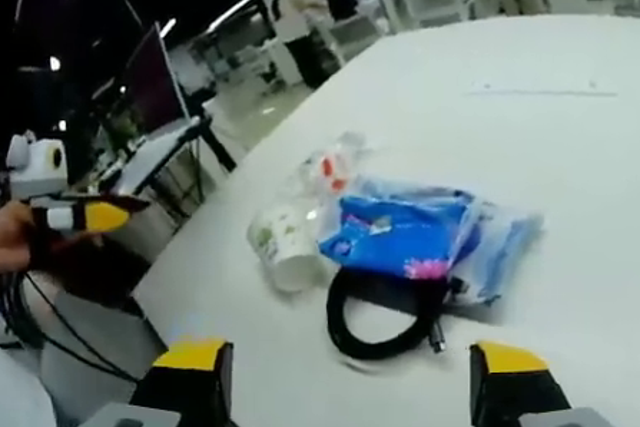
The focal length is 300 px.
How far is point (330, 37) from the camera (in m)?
2.438
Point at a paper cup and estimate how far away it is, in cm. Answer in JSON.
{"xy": [279, 235], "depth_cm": 31.1}
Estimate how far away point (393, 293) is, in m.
0.272
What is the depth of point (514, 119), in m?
0.380
